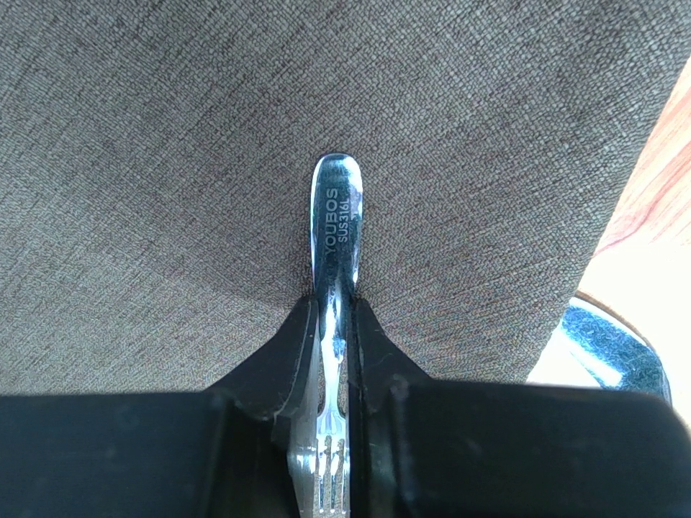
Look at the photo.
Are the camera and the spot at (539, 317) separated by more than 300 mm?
No.
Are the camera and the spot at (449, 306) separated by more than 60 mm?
Yes.
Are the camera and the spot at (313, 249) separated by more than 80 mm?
Yes.
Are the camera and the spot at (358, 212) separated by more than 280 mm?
No.
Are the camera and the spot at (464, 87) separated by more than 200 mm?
No.
